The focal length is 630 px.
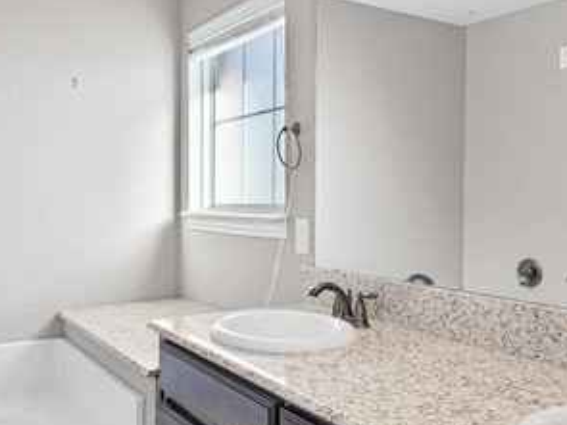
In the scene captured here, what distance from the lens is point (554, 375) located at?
4.27 feet

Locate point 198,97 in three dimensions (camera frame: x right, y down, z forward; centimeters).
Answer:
(-42, -58, 321)

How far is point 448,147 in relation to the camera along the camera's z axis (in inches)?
68.0

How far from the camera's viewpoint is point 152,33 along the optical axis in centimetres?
324

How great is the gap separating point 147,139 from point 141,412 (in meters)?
1.54

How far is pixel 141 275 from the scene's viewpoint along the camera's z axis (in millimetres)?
3249

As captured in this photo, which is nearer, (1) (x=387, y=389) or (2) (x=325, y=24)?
(1) (x=387, y=389)

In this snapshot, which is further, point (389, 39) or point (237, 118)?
point (237, 118)

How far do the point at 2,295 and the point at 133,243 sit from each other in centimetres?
63

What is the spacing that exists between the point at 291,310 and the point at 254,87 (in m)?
1.13

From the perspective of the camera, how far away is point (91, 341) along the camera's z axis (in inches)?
104

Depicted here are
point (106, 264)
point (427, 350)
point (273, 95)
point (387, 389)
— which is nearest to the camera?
point (387, 389)

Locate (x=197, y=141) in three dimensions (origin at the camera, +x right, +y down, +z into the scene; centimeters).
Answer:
(-43, -36, 322)

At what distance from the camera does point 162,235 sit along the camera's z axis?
10.8ft

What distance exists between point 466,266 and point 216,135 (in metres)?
1.75

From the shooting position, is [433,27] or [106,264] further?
[106,264]

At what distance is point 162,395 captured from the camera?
6.33ft

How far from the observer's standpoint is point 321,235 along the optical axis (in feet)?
7.17

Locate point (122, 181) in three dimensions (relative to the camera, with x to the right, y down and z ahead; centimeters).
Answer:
(-79, -15, 318)

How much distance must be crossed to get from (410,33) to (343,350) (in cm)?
93

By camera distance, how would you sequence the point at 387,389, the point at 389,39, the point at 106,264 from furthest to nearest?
the point at 106,264, the point at 389,39, the point at 387,389

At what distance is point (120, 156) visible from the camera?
3.17m

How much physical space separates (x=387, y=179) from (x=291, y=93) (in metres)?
0.61
